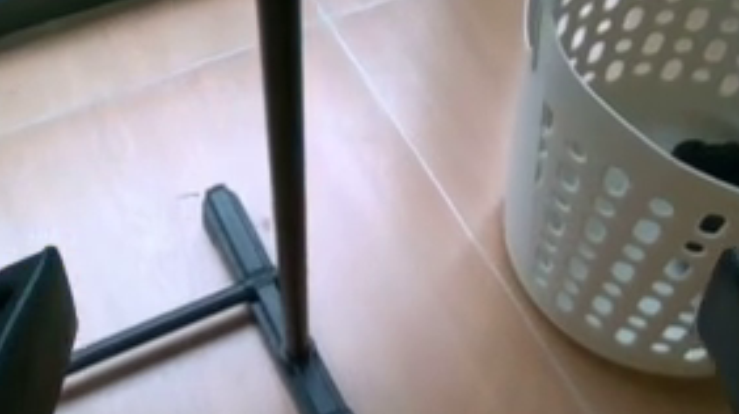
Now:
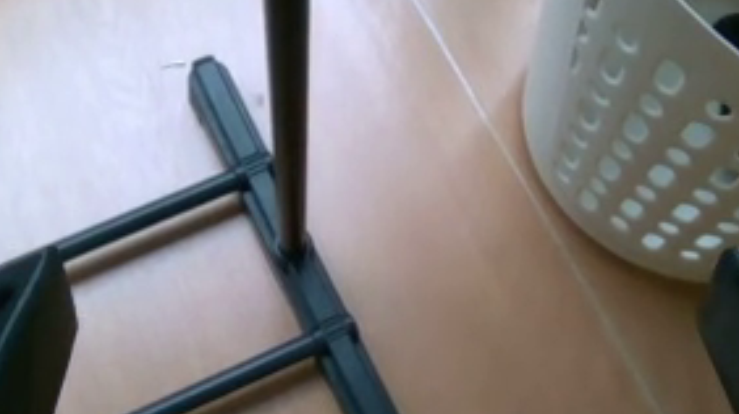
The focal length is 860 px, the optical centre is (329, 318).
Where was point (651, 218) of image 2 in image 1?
[620, 313]
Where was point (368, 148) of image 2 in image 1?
[364, 263]
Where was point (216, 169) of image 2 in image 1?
[226, 283]
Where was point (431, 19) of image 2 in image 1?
[418, 152]
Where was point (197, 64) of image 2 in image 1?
[210, 191]
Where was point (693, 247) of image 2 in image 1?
[661, 339]
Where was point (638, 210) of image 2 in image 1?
[607, 306]
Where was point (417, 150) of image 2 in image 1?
[410, 265]
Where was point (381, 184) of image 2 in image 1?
[377, 295]
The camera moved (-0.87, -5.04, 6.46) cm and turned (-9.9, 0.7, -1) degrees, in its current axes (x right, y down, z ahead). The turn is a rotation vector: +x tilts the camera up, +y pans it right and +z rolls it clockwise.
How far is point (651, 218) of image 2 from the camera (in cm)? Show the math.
Match in image 1: (620, 313)
Lens distortion: small
Corrected for the turn = (620, 313) rotated by (9.9, -0.7, 1) degrees = (614, 168)
Disparity in y = 168 - 218 = -50 px
Pixels from centre = 168 - 318 = -150 px
Depth = (focal length * move down - pixels from centre * move ahead) / disparity = (860 * (-5.04) - (-150) * 6.46) / (-50) = (-4334.4 - (-969)) / (-50) = -3365.4 / (-50) = 67.3 cm
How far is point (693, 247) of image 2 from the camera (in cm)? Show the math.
Match in image 1: (661, 339)
Lens distortion: small
Corrected for the turn = (661, 339) rotated by (9.9, -0.7, 1) degrees = (653, 195)
Disparity in y = 195 - 247 = -52 px
Pixels from centre = 195 - 318 = -123 px
Depth = (focal length * move down - pixels from centre * move ahead) / disparity = (860 * (-5.04) - (-123) * 6.46) / (-52) = (-4334.4 - (-794.58)) / (-52) = -3539.82 / (-52) = 68.1 cm
